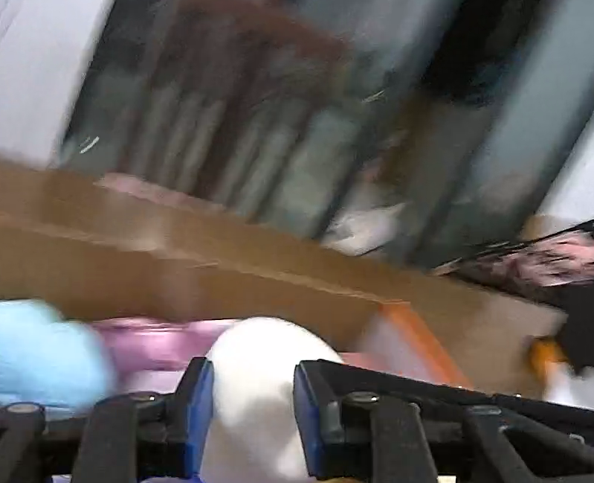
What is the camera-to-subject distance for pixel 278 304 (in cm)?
39.9

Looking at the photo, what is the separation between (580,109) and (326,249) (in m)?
2.402

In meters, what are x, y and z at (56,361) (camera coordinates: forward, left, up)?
(0.264, 0.124, -0.063)

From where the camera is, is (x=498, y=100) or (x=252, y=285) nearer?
(x=252, y=285)

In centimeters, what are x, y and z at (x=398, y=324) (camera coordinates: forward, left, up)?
(42.6, -7.9, -6.5)

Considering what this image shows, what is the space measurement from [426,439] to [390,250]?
2.820 meters

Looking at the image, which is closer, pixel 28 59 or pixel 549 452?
pixel 549 452

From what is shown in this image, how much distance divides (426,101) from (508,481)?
2.845m

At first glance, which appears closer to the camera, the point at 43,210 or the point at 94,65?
the point at 43,210

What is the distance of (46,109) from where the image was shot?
5.455 feet

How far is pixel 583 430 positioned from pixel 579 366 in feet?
1.887

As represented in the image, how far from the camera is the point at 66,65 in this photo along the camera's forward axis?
1.614 m

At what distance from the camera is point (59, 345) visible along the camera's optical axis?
27.3 cm

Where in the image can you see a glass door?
(334, 0)

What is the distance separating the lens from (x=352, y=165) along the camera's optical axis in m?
2.274

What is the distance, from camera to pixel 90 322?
0.344 meters

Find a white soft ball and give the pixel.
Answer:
[259,409]

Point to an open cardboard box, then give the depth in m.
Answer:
[140,252], 0.338 m

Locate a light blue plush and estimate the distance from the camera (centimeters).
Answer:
(21, 361), 25.1 centimeters

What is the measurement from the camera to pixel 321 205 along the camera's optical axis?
2408 mm

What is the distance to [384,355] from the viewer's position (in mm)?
426
